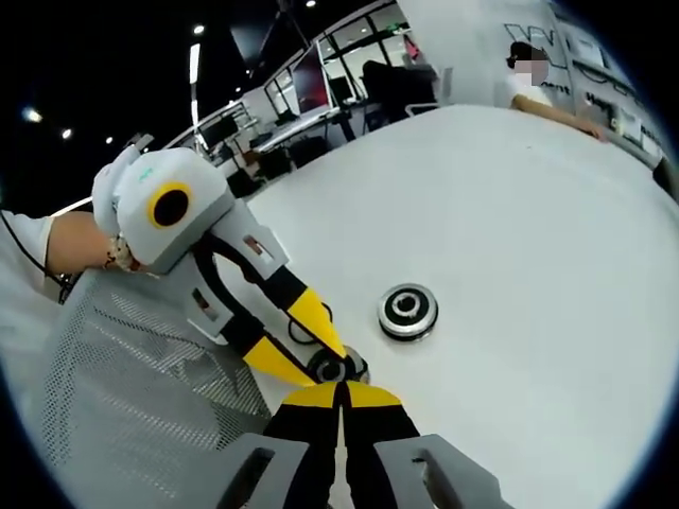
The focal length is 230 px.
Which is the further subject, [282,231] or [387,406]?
[282,231]

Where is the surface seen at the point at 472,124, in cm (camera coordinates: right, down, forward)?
(37.7, -42.0, 46.4)

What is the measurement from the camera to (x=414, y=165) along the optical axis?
1.138 feet

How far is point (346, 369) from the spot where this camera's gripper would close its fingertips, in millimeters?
6

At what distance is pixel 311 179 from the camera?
1.491 feet

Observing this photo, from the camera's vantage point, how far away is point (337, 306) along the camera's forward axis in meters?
0.195

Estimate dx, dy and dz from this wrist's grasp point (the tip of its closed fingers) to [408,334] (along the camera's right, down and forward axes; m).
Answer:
(0.040, -0.020, 0.013)

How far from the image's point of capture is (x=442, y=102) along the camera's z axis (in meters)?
1.319

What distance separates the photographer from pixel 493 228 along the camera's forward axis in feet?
0.631

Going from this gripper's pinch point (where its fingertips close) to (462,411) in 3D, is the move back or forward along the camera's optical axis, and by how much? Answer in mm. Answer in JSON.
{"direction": "back", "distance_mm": 22}

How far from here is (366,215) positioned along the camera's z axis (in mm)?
280

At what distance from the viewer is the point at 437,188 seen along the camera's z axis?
27.4 centimetres

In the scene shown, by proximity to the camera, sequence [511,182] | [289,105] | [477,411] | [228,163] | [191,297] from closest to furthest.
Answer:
[477,411], [191,297], [511,182], [228,163], [289,105]

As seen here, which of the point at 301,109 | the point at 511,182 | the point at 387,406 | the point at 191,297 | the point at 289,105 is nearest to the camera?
the point at 387,406

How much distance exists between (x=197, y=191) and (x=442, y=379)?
7.45 inches

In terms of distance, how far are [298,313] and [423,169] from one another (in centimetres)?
32.0

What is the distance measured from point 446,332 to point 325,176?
39.4 cm

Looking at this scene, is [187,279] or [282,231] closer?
[187,279]

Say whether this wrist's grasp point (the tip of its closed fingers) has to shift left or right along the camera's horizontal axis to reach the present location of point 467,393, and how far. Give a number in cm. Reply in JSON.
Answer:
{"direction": "right", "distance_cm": 7.5}

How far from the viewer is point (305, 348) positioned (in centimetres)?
17.6

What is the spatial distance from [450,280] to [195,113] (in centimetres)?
515.2

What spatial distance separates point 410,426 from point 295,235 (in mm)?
277

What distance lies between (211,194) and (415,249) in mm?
180

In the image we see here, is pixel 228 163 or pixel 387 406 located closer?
pixel 387 406

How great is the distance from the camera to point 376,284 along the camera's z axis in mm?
197

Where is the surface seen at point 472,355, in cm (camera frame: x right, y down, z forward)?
(8.8, 5.8, 12.5)

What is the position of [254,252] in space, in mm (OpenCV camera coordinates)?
(-56, -11, 137)
